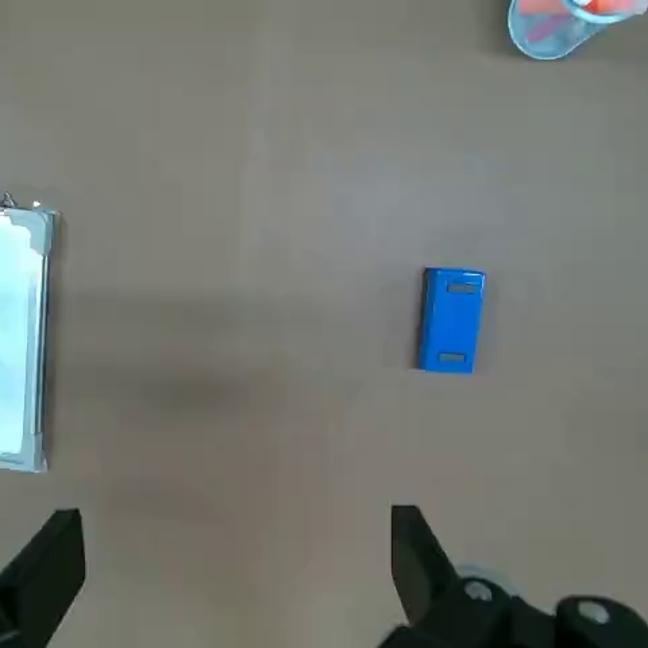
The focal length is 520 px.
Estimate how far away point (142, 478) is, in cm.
60.8
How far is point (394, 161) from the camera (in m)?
0.550
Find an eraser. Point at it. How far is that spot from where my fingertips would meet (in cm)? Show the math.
Where the fingertips would meet: at (241, 509), depth ≈ 15.6 cm
Eraser: at (454, 320), depth ≈ 53.8 cm
Forward = object depth − fingertip depth = 53.8 − 15.6 = 38.2 cm
Right of the fingertips ≈ 19.8 cm
Down from the fingertips ≈ -6.0 cm
Straight-line distance = √(forward² + right² + down²) = √(38.2² + 19.8² + (-6.0)²) = 43.4 cm
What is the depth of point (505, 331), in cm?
57.0
